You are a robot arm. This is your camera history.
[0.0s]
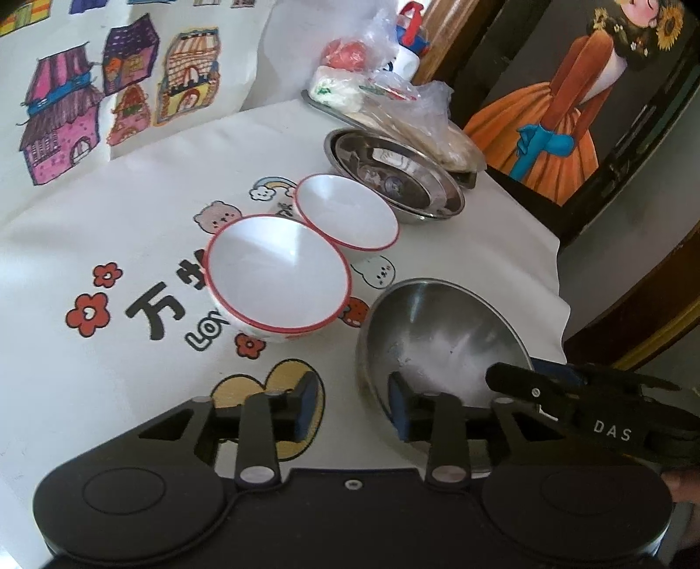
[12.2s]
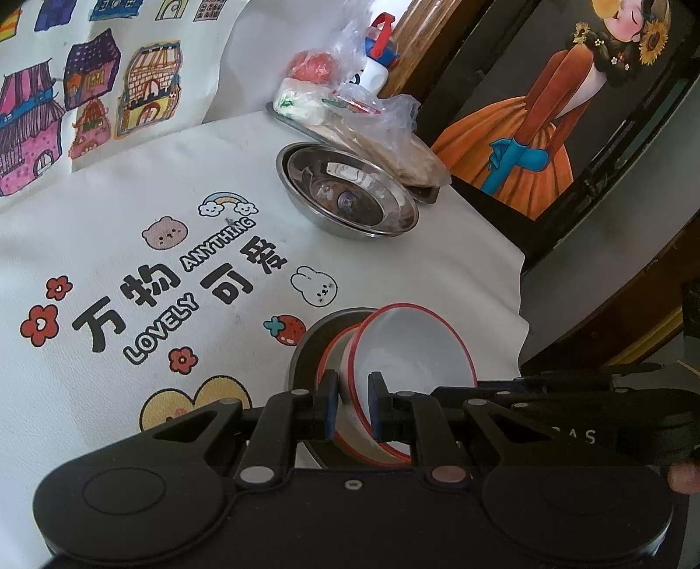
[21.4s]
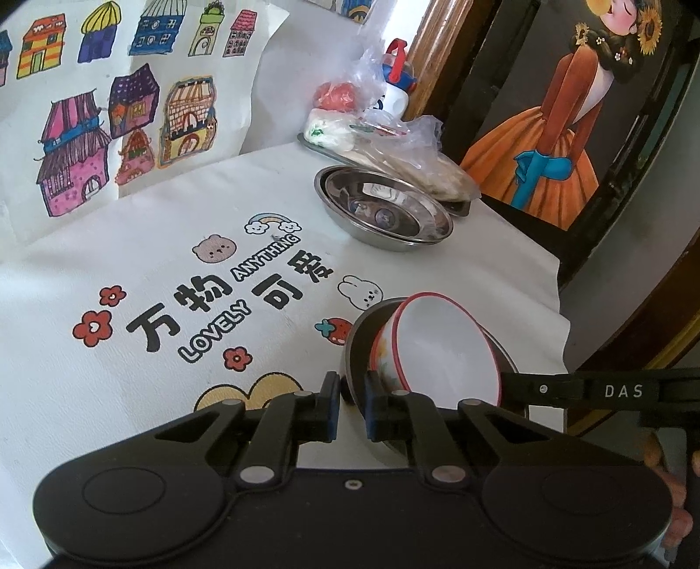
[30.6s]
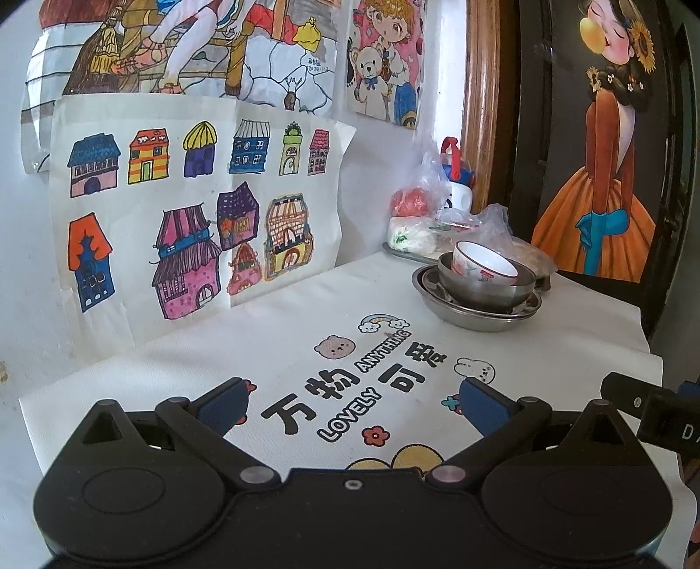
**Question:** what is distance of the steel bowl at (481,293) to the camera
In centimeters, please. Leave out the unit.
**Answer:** 34.7

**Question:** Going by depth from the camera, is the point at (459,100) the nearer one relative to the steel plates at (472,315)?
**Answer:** no

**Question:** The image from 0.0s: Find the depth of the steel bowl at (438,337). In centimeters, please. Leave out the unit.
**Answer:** 19.0

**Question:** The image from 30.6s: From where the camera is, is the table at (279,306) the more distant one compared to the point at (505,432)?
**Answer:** yes

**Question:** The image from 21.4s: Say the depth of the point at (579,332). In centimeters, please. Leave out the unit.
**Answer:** 122.2

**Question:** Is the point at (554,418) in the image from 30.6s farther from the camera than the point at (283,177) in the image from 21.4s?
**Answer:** no

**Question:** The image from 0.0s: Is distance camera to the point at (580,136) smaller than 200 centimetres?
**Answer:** yes

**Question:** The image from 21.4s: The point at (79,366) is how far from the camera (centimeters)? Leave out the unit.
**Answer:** 14.8

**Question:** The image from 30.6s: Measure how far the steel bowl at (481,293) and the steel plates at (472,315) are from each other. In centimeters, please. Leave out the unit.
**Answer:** 3.5

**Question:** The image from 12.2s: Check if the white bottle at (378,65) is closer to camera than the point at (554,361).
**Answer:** yes

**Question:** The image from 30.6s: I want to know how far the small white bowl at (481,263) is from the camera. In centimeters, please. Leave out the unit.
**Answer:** 37.3

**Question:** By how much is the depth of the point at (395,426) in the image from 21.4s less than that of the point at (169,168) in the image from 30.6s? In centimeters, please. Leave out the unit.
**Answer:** 14.4

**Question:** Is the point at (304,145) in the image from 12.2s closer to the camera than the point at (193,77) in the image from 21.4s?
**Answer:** no

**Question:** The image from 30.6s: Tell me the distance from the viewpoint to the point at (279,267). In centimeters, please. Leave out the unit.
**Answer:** 39.7

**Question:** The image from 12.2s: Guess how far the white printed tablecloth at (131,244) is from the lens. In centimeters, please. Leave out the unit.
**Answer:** 20.5

